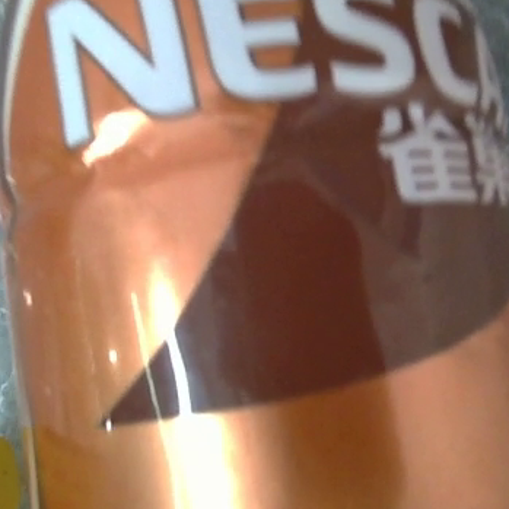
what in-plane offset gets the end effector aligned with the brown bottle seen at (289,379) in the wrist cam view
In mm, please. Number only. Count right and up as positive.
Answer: +1, +49
